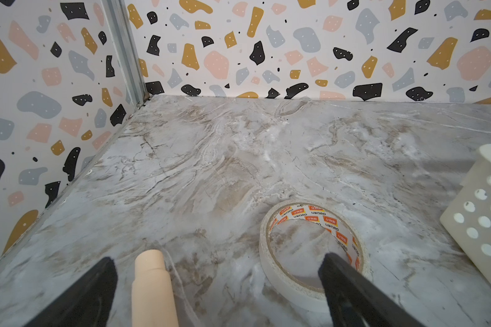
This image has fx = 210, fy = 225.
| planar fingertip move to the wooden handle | 0.05m to the left, then 0.08m down. |
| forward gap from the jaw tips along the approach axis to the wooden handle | 0.04m. |
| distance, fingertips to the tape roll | 0.16m. |
